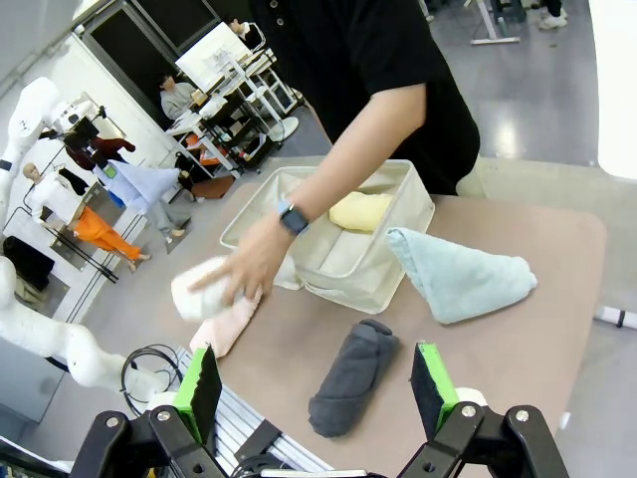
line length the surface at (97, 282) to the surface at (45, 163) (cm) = 157
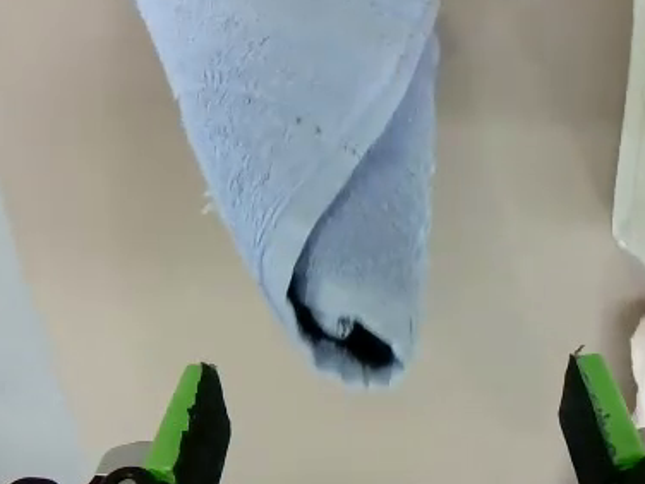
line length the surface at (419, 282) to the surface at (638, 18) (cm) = 20
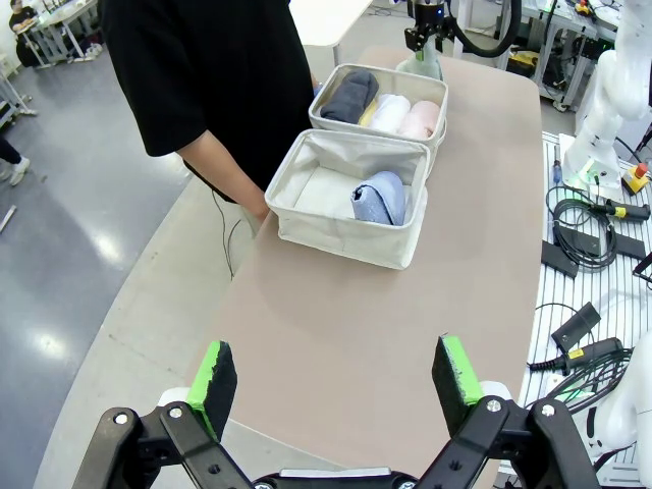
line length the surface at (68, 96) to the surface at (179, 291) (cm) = 298
